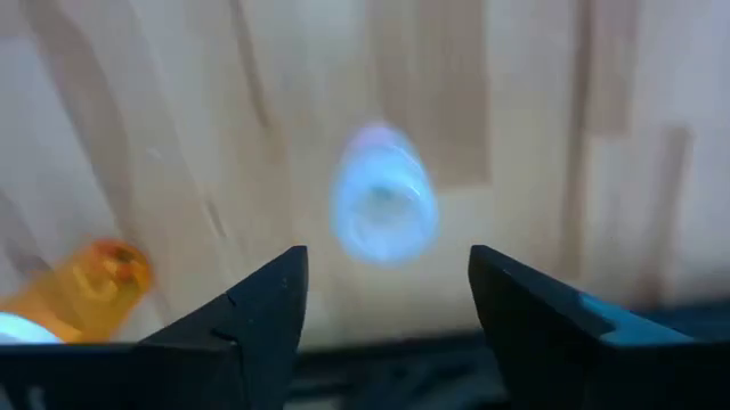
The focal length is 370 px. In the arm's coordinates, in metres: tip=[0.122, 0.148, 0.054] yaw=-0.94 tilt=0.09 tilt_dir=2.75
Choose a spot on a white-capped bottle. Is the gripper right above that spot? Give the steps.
White-capped bottle: pixel (384, 205)
Where the gripper would land: (400, 256)
Offset right in the picture ≈ -0.005 m
Offset up in the picture ≈ 0.017 m
Picture right, in the arm's axes = (cos(yaw), sin(yaw)) = (cos(-0.94), sin(-0.94)) = (0.590, -0.808)
Picture up, in the arm's axes = (-sin(yaw), cos(yaw)) = (0.808, 0.590)
Move = offset right × picture right + offset up × picture up = -0.005 × (0.590, -0.808) + 0.017 × (0.808, 0.590) = (0.011, 0.014) m
New position = tip + move = (0.122, 0.148) + (0.011, 0.014) = (0.133, 0.162) m
Distance to move = √(0.011² + 0.014²) = 0.018 m
Lined up (within 0.02 m)? 0.018 < 0.02, so yes
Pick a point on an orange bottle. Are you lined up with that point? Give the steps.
Orange bottle: pixel (97, 286)
Where the gripper would land: (400, 256)
Offset right in the picture ≈ -0.131 m
Offset up in the picture ≈ -0.037 m
Picture right, in the arm's axes = (cos(yaw), sin(yaw)) = (cos(-0.94), sin(-0.94)) = (0.590, -0.808)
Picture up, in the arm's axes = (-sin(yaw), cos(yaw)) = (0.808, 0.590)
Move = offset right × picture right + offset up × picture up = -0.131 × (0.590, -0.808) + (-0.037) × (0.808, 0.590) = (-0.107, 0.084) m
New position = tip + move = (0.122, 0.148) + (-0.107, 0.084) = (0.015, 0.232) m
Distance to move = √((-0.107)² + 0.084²) = 0.136 m
Lined up (within 0.02 m)? 0.136 ≥ 0.02, so no
